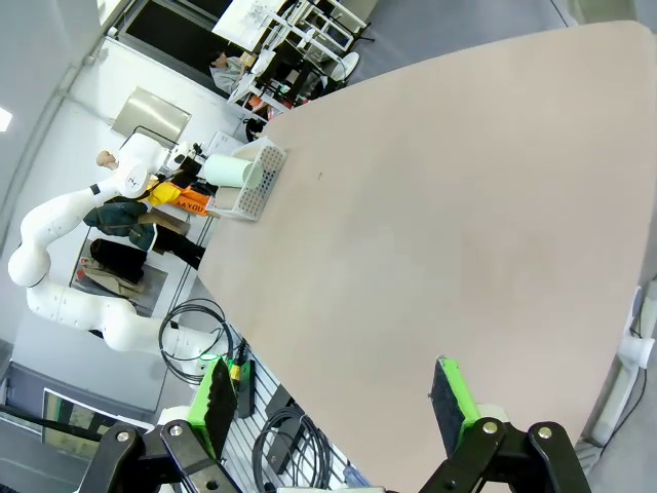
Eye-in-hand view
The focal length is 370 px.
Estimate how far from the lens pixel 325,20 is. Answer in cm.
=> 311.0
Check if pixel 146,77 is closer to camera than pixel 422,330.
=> no
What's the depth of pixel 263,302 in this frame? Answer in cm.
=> 70.4
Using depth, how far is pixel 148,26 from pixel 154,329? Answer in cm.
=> 428.3
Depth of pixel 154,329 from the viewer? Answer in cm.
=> 95.3
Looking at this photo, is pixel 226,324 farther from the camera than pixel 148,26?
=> no
